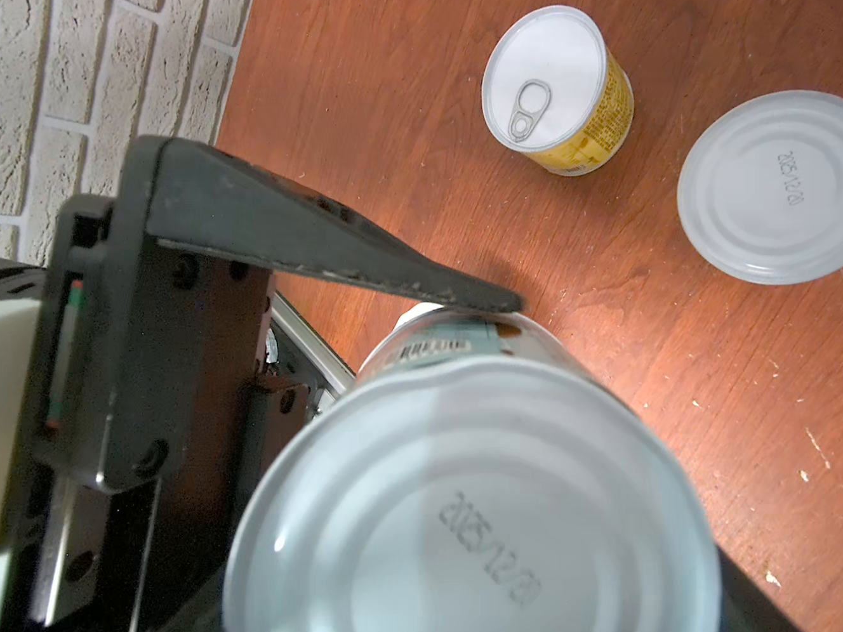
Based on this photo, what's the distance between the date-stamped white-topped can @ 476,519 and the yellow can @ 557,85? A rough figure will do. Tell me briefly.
Close to 221 mm.
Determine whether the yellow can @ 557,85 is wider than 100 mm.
nope
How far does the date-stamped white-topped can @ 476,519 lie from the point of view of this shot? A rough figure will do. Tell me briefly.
That's 66 mm.
